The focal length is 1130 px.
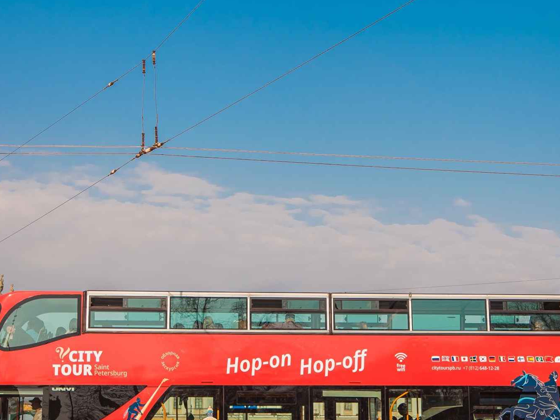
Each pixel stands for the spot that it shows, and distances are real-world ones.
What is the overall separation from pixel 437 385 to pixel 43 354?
7549 mm

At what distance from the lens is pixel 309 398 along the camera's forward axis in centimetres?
2151

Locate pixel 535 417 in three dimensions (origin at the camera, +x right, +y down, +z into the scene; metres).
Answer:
(4.98, 4.05, 21.95)

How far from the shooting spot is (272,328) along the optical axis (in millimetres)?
21731

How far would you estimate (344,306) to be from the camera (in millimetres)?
21996

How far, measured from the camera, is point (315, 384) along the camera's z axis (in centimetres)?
2154

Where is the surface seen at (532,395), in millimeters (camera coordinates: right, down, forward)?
(4913, 3608, 21969)

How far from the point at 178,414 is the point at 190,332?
5.17 feet

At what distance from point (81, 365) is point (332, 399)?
189 inches

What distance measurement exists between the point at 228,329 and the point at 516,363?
18.5ft

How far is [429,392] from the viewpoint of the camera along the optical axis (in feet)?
71.4

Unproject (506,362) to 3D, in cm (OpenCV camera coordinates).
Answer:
(440, 296, 2193)

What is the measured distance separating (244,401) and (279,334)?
1.45m

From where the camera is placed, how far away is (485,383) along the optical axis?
71.7 ft

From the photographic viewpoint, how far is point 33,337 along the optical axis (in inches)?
834

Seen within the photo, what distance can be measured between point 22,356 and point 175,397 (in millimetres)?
2981

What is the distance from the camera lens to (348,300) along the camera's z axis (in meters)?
22.0

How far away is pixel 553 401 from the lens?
866 inches
